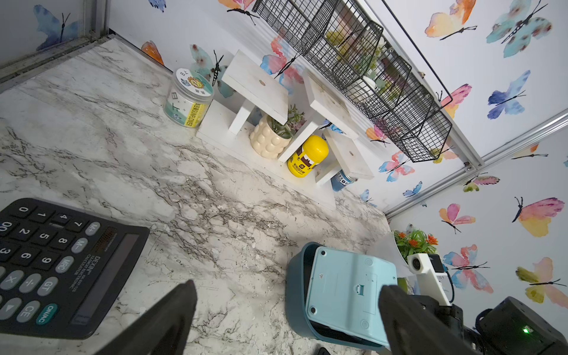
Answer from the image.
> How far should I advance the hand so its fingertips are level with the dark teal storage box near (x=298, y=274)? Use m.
about 0.198 metres
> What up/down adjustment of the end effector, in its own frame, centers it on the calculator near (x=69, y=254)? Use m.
down 0.087 metres
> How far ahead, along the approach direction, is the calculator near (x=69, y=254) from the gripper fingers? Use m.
about 0.107 metres
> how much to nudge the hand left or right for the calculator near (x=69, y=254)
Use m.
left 0.251 metres
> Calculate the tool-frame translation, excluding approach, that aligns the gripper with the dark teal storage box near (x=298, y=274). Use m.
right 0.023 metres, down 0.228 metres
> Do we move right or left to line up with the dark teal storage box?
right
